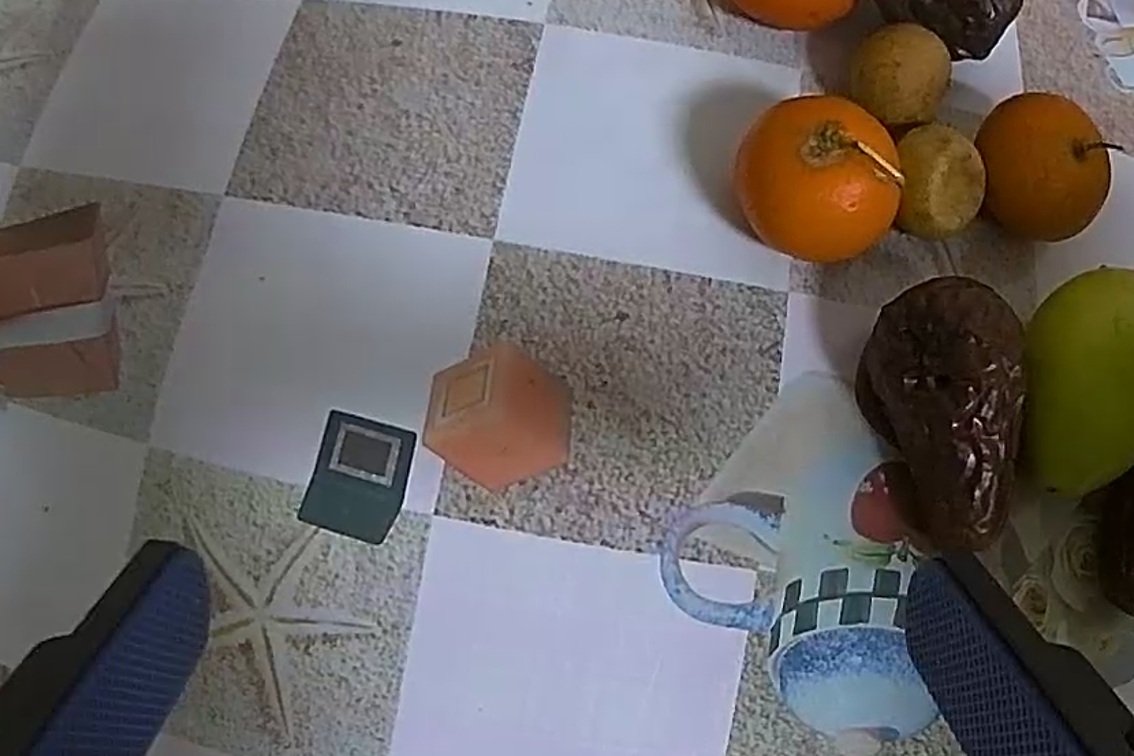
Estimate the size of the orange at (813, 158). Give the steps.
True size ≈ 3.5 cm
Endpoints: (803, 96), (831, 262)
Apparent size = √((831 - 803)² + (262 - 96)²) = 168 px
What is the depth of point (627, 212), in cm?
18.6
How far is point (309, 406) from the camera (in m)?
0.17
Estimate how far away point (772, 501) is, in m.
0.16
